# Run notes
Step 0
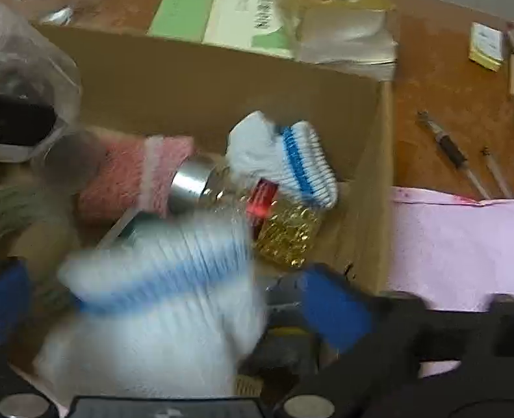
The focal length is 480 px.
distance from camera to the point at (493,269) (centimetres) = 33.9
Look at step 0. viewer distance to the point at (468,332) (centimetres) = 8.7
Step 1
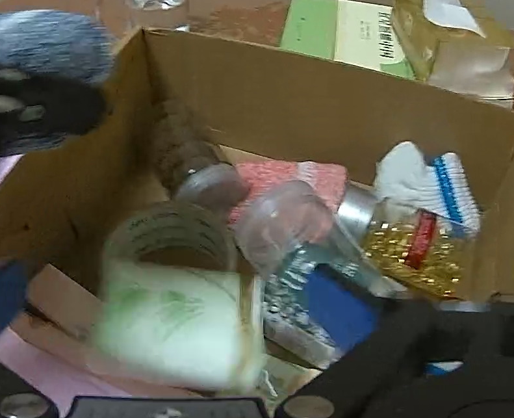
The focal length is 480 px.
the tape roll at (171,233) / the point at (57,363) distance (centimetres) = 11.6
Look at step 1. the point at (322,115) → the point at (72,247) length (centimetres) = 19.7
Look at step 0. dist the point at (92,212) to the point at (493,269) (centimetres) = 29.9
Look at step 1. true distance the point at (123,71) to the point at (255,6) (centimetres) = 28.8
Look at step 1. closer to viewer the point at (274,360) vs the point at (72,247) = point at (274,360)
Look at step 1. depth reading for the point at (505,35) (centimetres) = 38.2
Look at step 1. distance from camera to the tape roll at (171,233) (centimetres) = 32.1
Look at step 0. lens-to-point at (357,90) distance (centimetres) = 29.5
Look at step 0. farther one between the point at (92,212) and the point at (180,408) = point at (92,212)
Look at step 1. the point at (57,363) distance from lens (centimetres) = 28.2
